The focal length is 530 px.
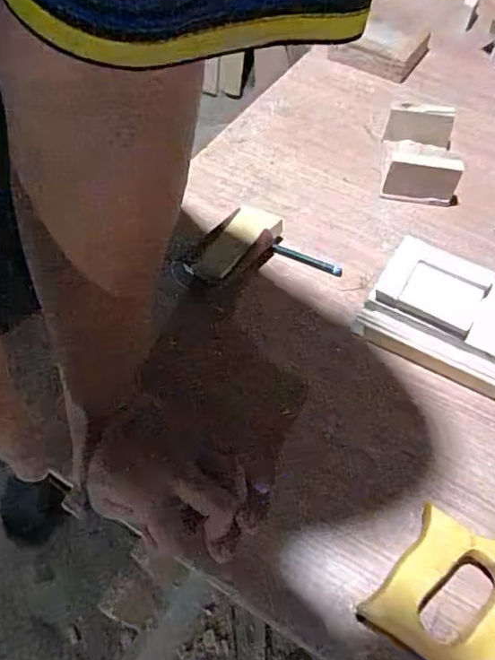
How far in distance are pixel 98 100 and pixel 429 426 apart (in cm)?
35.5

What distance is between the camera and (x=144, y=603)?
3.332 ft

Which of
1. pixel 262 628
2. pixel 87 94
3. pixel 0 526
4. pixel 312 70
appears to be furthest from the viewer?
pixel 0 526

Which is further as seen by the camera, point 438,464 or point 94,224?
point 438,464

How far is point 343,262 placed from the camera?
1.800ft

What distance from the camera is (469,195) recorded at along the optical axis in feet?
2.028

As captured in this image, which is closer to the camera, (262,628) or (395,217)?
(395,217)

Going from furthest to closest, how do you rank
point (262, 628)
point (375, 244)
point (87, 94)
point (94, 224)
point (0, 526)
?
point (0, 526) > point (262, 628) > point (375, 244) > point (94, 224) > point (87, 94)

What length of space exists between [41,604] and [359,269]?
3.037 feet

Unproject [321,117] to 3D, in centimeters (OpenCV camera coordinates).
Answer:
(10.0, -28.3, 70.0)

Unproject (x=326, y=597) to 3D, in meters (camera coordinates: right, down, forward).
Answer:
(0.057, 0.191, 0.375)

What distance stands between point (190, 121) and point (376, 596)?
321mm

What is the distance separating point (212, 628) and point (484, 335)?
83.4 centimetres

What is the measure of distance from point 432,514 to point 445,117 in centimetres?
45.7

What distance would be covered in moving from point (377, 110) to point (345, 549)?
549mm

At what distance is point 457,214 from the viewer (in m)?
0.604

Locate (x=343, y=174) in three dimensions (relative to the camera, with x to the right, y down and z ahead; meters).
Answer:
(0.115, -0.184, 0.623)

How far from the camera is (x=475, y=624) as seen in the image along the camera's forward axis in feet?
1.150

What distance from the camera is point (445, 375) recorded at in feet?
1.542

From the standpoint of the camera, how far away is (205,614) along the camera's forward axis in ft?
3.330

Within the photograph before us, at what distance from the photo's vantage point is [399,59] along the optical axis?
72.3 cm

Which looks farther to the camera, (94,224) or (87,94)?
(94,224)

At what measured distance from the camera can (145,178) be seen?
27.0 centimetres
